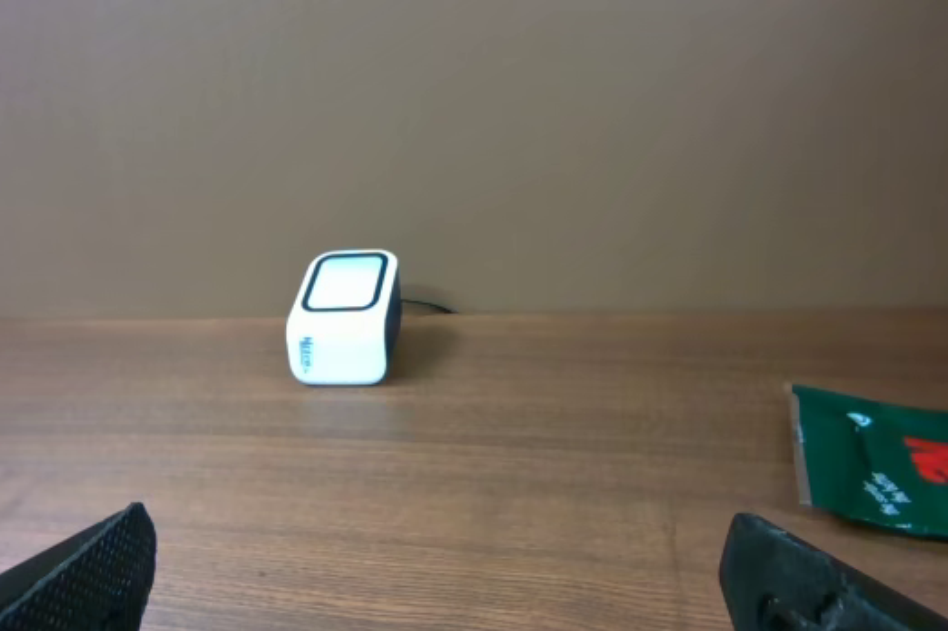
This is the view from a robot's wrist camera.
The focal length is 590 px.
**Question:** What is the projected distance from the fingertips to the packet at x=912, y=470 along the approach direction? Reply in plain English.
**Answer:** The remaining forward travel before the fingers are even with the packet at x=912, y=470 is 209 millimeters.

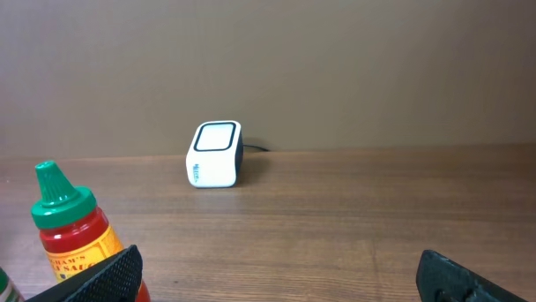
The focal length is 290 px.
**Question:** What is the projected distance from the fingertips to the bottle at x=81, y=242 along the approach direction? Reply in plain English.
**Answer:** The remaining forward travel before the fingers are even with the bottle at x=81, y=242 is 93 millimeters.

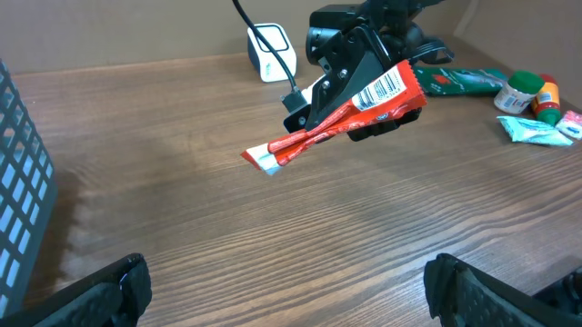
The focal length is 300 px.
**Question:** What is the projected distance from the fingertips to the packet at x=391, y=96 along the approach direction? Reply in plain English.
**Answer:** The remaining forward travel before the fingers are even with the packet at x=391, y=96 is 118 millimeters.

